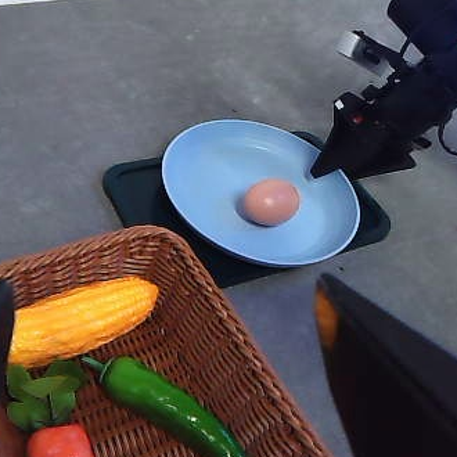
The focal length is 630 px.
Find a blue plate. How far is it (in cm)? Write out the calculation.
Position in the image: (213, 159)
Edges: (168, 147), (351, 239)
Size in pixels = sqrt((351 - 168)^2 + (239 - 147)^2) = 205 px
Actual size ≈ 20.3 cm
Distance from the camera = focal length * actual size / size in pixels = 630 * 20.3 / 205 = 62.4 cm
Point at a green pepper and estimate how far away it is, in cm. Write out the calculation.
Position in the image: (130, 384)
Edges: (160, 427), (184, 392)
Size in pixels = sqrt((184 - 160)^2 + (427 - 392)^2) = 42 px
Actual size ≈ 2.8 cm
Distance from the camera = focal length * actual size / size in pixels = 630 * 2.8 / 42 = 42.0 cm
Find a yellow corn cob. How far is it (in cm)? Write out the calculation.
Position in the image: (75, 321)
Edges: (71, 289), (91, 350)
Size in pixels = sqrt((91 - 71)^2 + (350 - 289)^2) = 64 px
Actual size ≈ 4.5 cm
Distance from the camera = focal length * actual size / size in pixels = 630 * 4.5 / 64 = 44.3 cm
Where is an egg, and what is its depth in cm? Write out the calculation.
Position in the image: (272, 201)
Edges: (243, 202), (299, 202)
Size in pixels = 299 - 243 = 56 px
Actual size ≈ 5.6 cm
Distance from the camera = focal length * actual size / size in pixels = 630 * 5.6 / 56 = 63.0 cm
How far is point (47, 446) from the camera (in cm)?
38.5
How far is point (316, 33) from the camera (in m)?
0.94
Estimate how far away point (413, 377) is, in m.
0.09
